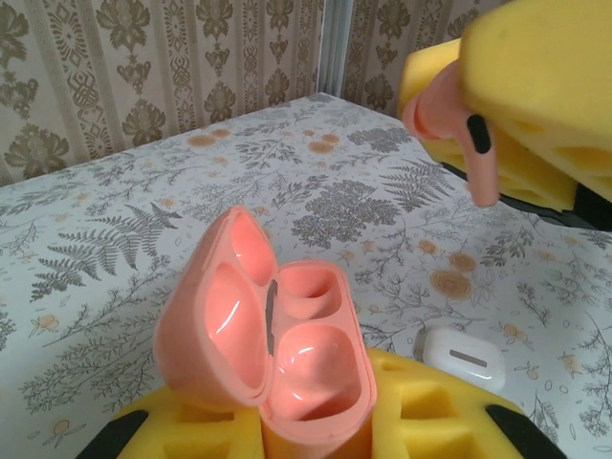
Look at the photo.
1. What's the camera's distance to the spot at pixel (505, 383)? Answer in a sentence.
Measured from the camera, the spot at pixel (505, 383) is 283 millimetres away.
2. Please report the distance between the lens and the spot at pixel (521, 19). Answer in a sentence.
The scene depth at the spot at pixel (521, 19) is 62 millimetres.
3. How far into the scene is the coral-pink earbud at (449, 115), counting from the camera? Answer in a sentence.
The distance from the camera to the coral-pink earbud at (449, 115) is 73 millimetres.
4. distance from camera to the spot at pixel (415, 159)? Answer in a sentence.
The camera sees the spot at pixel (415, 159) at a depth of 580 millimetres.
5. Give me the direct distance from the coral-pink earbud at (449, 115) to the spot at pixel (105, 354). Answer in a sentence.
Measured point to point, the coral-pink earbud at (449, 115) and the spot at pixel (105, 354) are 291 millimetres apart.
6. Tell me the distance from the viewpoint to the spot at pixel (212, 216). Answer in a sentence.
The camera is separated from the spot at pixel (212, 216) by 418 millimetres.
